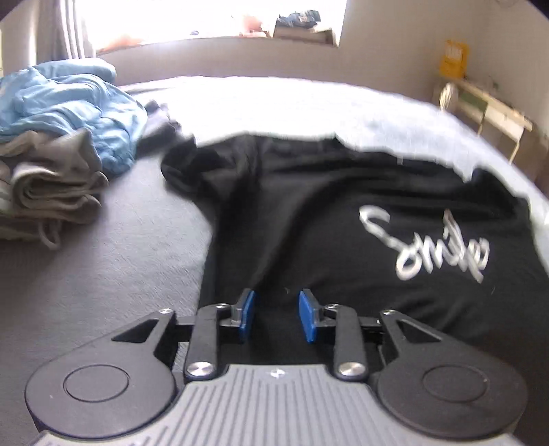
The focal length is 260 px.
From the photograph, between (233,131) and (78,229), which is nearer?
(78,229)

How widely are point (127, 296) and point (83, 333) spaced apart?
0.160 ft

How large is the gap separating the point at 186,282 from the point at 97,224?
0.432ft

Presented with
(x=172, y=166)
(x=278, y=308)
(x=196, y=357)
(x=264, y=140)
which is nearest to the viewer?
(x=196, y=357)

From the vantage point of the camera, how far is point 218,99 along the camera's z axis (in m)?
0.55

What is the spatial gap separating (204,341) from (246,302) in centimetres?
4.5

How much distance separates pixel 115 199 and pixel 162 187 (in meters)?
0.06

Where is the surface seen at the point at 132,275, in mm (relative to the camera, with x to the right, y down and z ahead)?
(-116, 37, 181)

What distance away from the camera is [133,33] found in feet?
3.27

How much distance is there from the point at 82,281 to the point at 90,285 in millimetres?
12

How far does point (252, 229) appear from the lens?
22.2 centimetres

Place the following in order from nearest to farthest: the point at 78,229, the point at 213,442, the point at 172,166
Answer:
the point at 213,442, the point at 78,229, the point at 172,166

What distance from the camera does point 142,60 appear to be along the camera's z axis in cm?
104.7

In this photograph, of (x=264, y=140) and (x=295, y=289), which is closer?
(x=295, y=289)

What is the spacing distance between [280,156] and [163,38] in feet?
4.85

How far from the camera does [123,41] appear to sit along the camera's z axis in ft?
3.26

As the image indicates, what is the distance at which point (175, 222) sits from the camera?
0.754 ft

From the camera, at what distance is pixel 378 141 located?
17.00 inches

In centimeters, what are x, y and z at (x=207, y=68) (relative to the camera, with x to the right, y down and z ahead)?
(-37.1, -89.0, 115.4)

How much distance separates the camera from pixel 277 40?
1106mm

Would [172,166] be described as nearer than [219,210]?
No

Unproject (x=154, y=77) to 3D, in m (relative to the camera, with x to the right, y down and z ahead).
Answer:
(-0.678, -0.861, 1.123)

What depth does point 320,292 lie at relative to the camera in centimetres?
16.7
